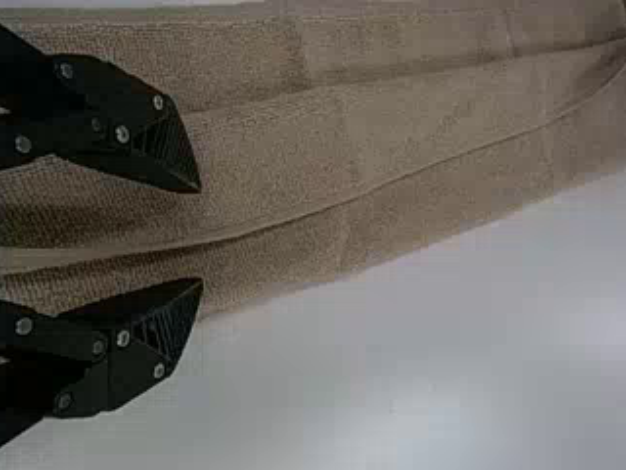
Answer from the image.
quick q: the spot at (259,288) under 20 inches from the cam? yes
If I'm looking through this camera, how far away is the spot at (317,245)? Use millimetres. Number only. 245
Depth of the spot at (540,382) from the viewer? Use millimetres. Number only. 352
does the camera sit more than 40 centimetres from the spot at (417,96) no
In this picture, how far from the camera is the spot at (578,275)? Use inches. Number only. 14.5
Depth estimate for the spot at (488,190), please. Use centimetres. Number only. 30.3
